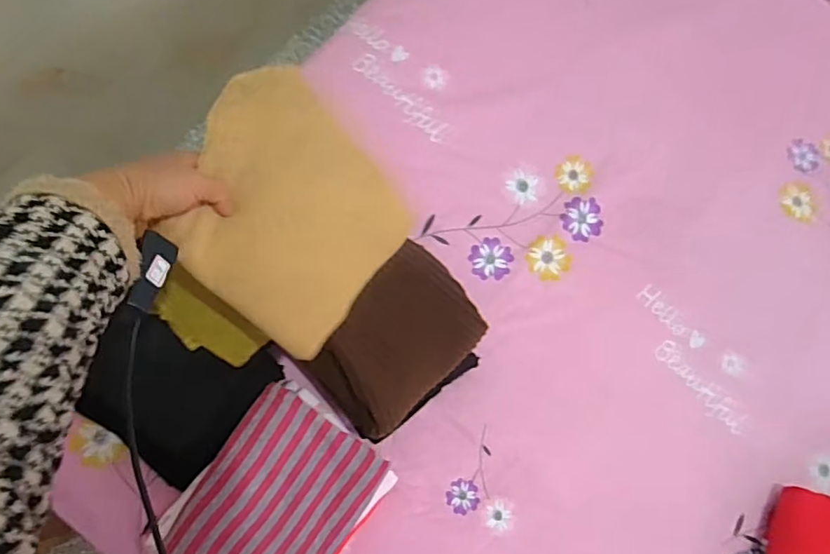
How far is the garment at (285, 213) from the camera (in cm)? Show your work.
Opposite edges: (344, 126), (180, 336)
Actual size ≈ 24.6 cm
Apparent size = sqrt((344 - 180)^2 + (336 - 126)^2) = 266 px
Focal length ≈ 560 px
Depth = focal length * actual size / apparent size = 560 * 24.6 / 266 = 51.8 cm
